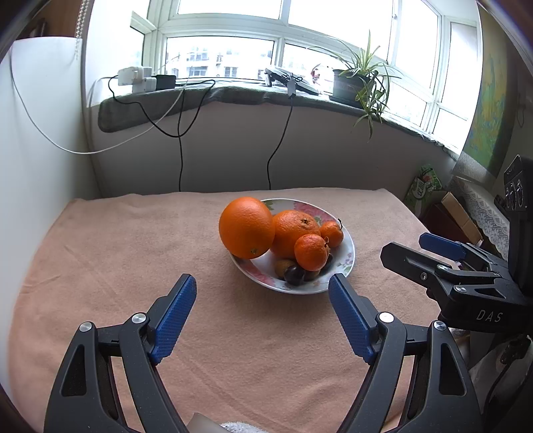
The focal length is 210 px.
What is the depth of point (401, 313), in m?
0.218
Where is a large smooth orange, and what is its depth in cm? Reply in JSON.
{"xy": [247, 221], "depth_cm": 21.4}
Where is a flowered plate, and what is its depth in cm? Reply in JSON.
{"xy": [258, 269], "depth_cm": 24.5}
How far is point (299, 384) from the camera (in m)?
0.152
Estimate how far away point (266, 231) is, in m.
0.219
